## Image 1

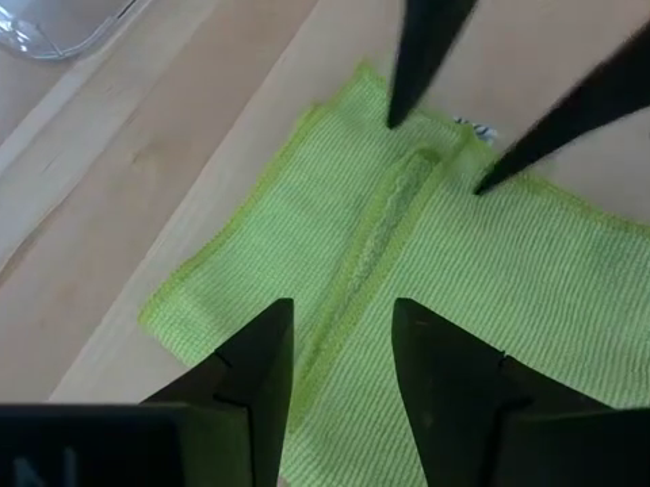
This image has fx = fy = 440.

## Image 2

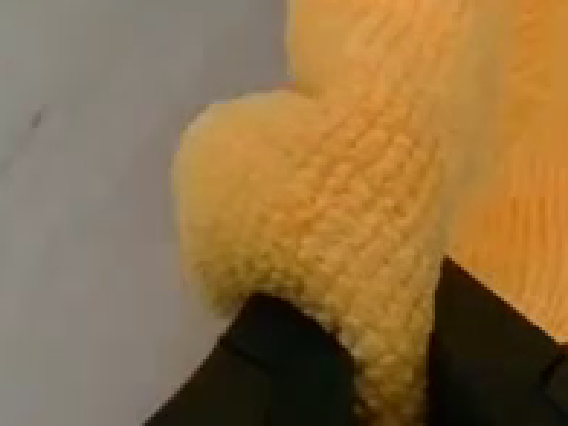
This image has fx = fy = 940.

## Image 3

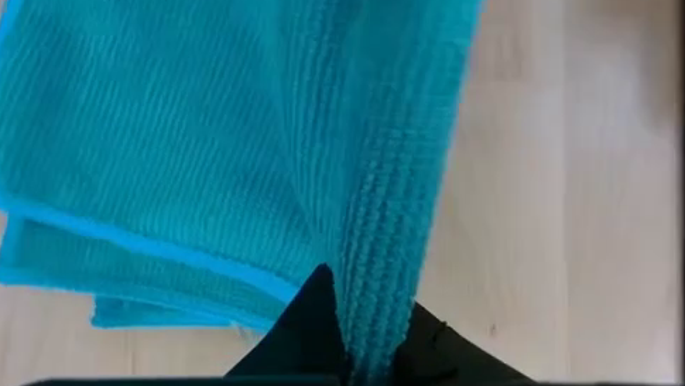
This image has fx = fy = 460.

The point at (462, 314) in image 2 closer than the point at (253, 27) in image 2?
yes

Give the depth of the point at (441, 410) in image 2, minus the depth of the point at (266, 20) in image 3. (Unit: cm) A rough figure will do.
-5 centimetres

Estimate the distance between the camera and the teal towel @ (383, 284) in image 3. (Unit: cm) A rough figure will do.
8 centimetres

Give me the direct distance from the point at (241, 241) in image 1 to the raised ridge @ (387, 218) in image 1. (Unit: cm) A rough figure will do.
6 centimetres

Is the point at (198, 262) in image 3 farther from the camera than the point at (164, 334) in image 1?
no

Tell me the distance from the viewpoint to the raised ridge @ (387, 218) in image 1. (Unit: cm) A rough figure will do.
19 centimetres

